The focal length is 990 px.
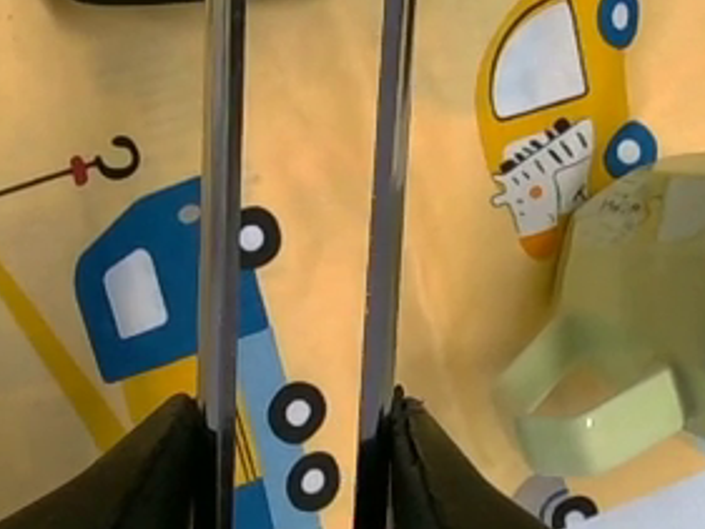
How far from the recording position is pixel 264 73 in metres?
0.28

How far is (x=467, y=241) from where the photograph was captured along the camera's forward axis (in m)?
0.30

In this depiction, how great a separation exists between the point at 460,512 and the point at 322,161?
202 millimetres

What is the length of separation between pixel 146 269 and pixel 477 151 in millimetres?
105

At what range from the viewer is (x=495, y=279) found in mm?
306

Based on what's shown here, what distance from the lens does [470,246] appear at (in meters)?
0.30

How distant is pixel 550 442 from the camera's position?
0.22 metres

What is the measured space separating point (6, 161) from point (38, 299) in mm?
39

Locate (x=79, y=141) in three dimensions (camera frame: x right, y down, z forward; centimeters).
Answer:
(-7.6, -3.4, 27.5)

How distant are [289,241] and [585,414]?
0.11 m

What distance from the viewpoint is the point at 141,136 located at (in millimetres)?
278

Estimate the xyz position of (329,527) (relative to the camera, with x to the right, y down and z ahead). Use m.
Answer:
(-0.007, 0.083, 0.304)

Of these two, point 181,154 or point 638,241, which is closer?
point 638,241

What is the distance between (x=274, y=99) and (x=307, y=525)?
0.426ft

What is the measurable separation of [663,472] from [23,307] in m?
0.21

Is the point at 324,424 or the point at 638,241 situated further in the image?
the point at 324,424

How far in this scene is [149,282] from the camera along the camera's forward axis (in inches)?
11.14

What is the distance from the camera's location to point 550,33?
11.77 inches

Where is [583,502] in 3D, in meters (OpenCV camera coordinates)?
(0.077, 0.080, 0.325)

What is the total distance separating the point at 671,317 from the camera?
0.22 m
